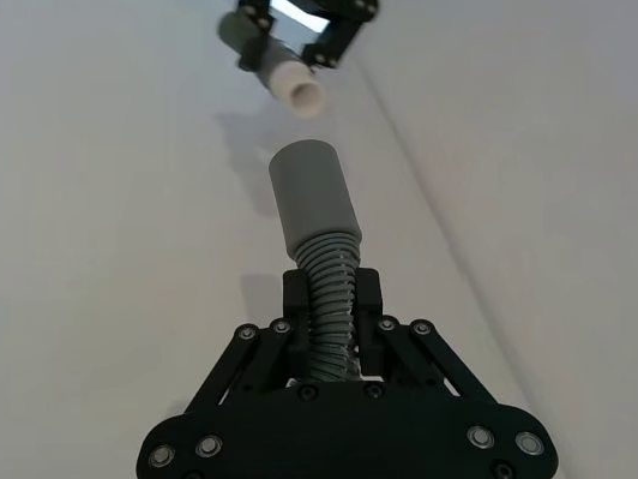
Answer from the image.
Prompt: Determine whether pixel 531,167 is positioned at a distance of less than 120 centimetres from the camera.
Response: Yes.

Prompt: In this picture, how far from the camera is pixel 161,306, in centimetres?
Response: 30.3 centimetres.

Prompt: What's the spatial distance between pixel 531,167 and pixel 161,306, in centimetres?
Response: 44.8 centimetres.

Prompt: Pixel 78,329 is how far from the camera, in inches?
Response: 10.7 inches.

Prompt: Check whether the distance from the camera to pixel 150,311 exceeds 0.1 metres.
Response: Yes.

